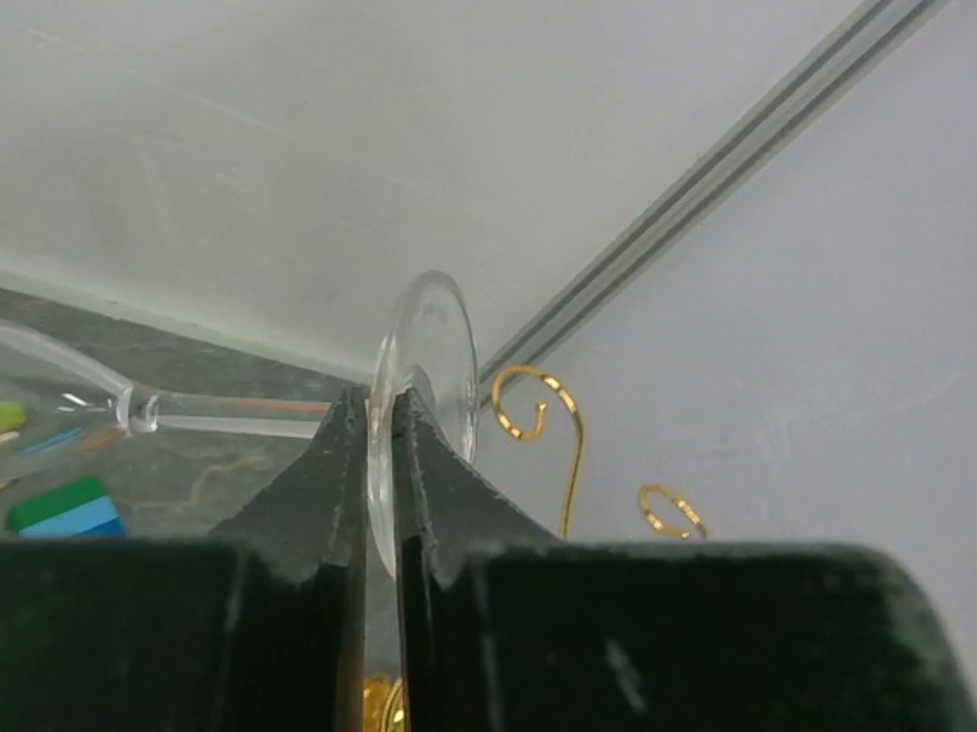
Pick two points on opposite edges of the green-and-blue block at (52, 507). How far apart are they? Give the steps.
Physical size ≈ 6.7 cm
Edges: (13, 507), (113, 507)
Apparent size = 113 - 13 = 100 px
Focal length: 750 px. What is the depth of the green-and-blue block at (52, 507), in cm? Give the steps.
Distance = focal length · physical size / apparent size = 750 · 6.7 / 100 = 50.2 cm
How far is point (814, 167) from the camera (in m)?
0.57
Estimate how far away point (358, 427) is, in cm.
11.8
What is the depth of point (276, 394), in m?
0.74
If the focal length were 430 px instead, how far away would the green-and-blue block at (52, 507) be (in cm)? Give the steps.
Distance = focal length · physical size / apparent size = 430 · 6.7 / 100 = 28.8 cm
